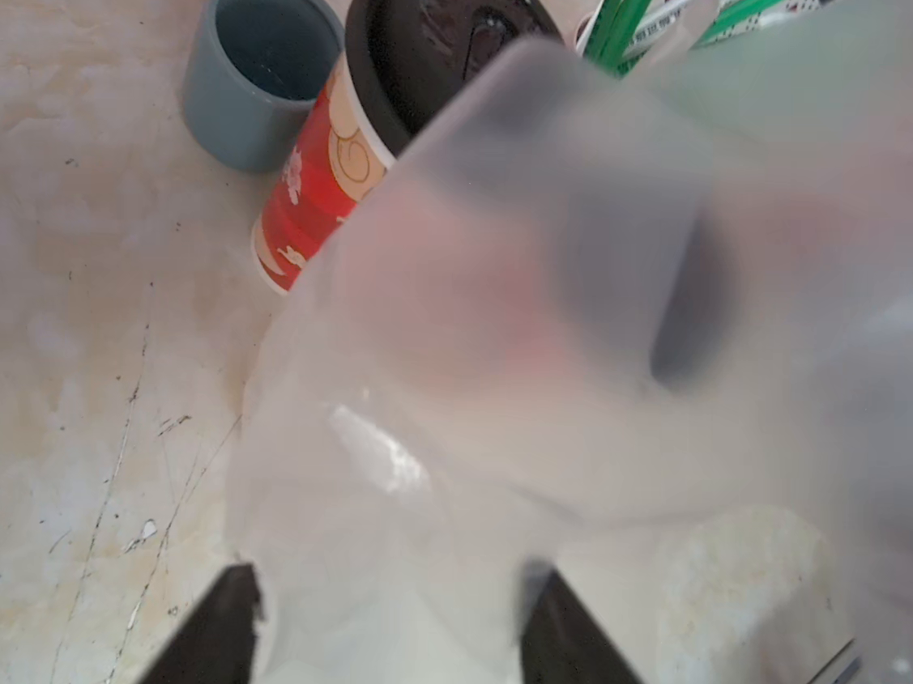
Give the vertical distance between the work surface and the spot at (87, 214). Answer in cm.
0.0 cm
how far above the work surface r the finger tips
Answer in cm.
19.4 cm
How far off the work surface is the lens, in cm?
28.7 cm
